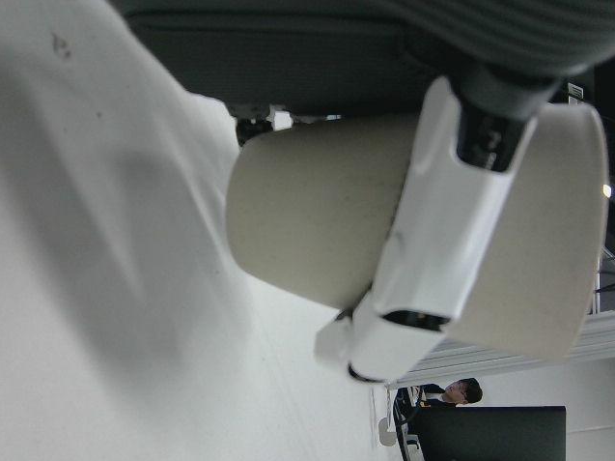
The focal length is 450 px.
**The spot at pixel (272, 328) or the spot at pixel (261, 389), which one's closer?
a) the spot at pixel (261, 389)
b) the spot at pixel (272, 328)**
a) the spot at pixel (261, 389)

**camera to the spot at pixel (37, 32) distance pls
a) 92 millimeters
b) 131 millimeters**
b) 131 millimeters

**From where this photo was taken, how far away is the spot at pixel (312, 87)?
a) 51 millimeters
b) 92 millimeters**
b) 92 millimeters

**What's the distance from my viewpoint to the spot at pixel (523, 132)?
a) 40 millimeters
b) 72 millimeters**
b) 72 millimeters

**What depth would a depth sensor at the camera report for the spot at pixel (199, 91)?
a) 50 millimeters
b) 26 millimeters
c) 97 millimeters
d) 14 millimeters**
c) 97 millimeters

**Between the spot at pixel (199, 91) and the spot at pixel (261, 389), what's the distance?
a) 184 millimeters
b) 393 millimeters**
a) 184 millimeters

**Tell me the distance from the camera to the spot at pixel (42, 64).
a) 64 millimeters
b) 269 millimeters
c) 31 millimeters
d) 131 millimeters**
d) 131 millimeters

